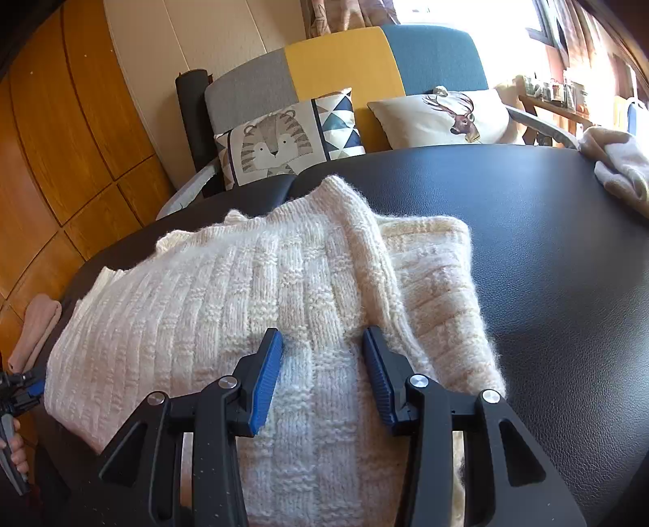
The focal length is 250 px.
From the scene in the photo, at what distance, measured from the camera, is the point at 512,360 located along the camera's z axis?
0.333ft

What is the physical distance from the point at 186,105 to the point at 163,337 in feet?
3.696

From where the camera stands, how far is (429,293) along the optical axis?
0.371 ft

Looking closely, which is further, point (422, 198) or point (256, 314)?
point (422, 198)

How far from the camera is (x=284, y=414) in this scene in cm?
8.9

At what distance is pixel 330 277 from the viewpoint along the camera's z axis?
0.453 feet

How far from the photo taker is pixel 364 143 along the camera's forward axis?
74.1 centimetres

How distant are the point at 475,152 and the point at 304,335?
0.370m

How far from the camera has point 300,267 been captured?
149mm

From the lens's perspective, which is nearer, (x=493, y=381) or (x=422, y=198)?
(x=493, y=381)

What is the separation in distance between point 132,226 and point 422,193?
4.018 feet

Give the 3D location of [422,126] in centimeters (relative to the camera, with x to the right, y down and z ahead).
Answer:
(29.3, -41.4, 58.7)

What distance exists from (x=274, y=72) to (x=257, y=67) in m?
0.081

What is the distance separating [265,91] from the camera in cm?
71.4

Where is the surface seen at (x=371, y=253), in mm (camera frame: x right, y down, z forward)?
(29, -9, 138)

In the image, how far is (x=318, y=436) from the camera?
81mm

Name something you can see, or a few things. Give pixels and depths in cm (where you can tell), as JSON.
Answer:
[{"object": "cream knitted sweater", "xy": [227, 292], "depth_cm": 14.7}, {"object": "deer cushion", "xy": [446, 114], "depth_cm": 56.1}, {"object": "beige garment", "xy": [621, 166]}, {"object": "tiger cushion", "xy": [276, 146], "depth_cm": 71.0}, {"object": "folded pink garment", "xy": [35, 328]}, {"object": "black leather-look table", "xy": [548, 243]}]
